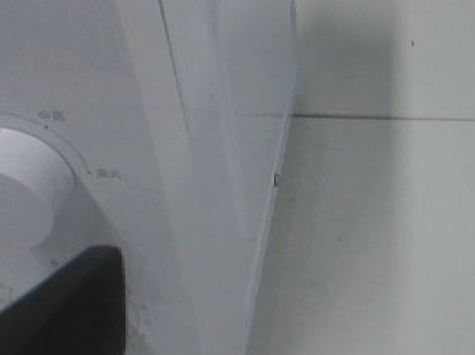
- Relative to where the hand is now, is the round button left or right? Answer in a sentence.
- The answer is left.
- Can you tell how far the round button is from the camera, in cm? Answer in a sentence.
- The round button sits about 21.1 cm away.
